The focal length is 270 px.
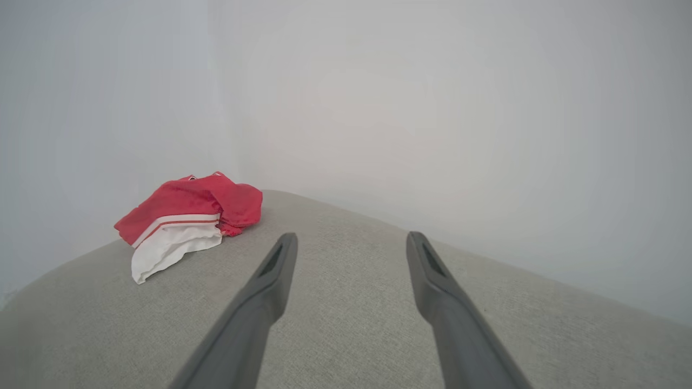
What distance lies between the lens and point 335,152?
0.67 m

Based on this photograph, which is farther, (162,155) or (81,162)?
(162,155)

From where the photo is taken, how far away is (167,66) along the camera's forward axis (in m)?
0.77

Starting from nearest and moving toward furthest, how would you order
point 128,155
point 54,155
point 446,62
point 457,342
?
1. point 457,342
2. point 446,62
3. point 54,155
4. point 128,155

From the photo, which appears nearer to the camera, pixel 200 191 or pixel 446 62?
pixel 200 191

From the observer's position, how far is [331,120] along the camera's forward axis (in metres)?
0.65

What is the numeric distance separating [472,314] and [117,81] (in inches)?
37.86

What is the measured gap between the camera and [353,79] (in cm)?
57.4

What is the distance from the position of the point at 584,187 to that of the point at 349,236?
1.238 feet

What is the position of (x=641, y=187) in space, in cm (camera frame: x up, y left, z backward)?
(1.0, -43.1, -37.0)

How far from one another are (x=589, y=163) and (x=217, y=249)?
0.58 meters

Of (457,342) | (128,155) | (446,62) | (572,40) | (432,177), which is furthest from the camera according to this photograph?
(128,155)

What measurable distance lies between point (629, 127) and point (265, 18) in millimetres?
751

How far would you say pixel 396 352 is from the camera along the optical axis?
0.815 feet

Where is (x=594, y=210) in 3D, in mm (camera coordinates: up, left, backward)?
(-27, -396, -412)

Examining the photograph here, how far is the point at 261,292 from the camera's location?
0.08 meters

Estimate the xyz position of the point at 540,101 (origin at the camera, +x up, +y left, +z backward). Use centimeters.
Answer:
(14.3, -30.3, -40.7)

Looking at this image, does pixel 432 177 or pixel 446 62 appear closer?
pixel 446 62

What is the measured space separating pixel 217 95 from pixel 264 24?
0.33 meters

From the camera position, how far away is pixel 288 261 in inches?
3.67

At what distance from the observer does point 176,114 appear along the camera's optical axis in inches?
32.67

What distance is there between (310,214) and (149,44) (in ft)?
2.30

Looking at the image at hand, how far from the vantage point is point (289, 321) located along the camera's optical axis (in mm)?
285
